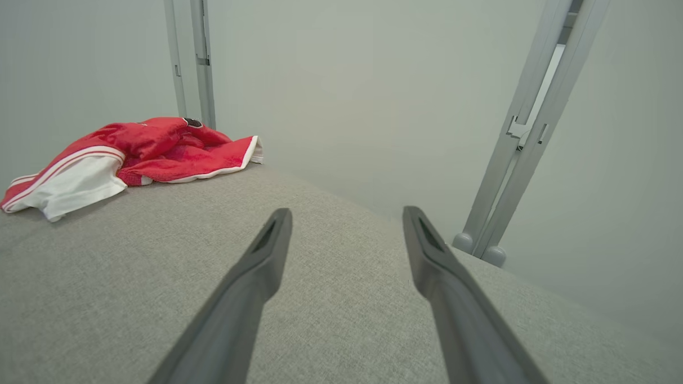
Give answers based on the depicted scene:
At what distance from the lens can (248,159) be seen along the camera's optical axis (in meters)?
0.499

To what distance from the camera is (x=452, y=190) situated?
61.2cm

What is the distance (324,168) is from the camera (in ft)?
2.684

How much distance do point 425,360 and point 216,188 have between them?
34.5 centimetres

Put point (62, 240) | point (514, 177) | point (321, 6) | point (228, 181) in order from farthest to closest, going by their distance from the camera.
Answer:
point (321, 6)
point (514, 177)
point (228, 181)
point (62, 240)

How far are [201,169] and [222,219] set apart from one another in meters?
0.137

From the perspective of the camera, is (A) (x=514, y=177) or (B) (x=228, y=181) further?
(A) (x=514, y=177)

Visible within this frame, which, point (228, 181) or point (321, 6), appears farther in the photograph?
point (321, 6)

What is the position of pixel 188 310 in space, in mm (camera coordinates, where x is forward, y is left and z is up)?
(215, 121, -94)

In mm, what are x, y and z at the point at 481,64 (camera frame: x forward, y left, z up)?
(511, -257, 234)

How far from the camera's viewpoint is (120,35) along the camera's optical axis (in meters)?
0.818

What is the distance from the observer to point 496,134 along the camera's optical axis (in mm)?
530

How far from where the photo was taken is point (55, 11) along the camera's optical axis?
0.678 metres

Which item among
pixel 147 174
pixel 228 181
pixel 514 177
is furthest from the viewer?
pixel 514 177

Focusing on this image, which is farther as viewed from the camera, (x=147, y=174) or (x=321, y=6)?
(x=321, y=6)

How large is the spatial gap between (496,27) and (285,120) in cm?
58.4

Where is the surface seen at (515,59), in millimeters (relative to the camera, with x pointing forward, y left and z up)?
(480, -302, 229)

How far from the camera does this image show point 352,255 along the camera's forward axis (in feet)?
1.000

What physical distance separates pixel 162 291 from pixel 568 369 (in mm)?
339

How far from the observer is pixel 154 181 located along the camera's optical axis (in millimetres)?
403

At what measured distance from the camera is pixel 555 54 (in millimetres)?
450

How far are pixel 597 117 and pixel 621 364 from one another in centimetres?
38.0

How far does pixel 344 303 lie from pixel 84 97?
1025 mm
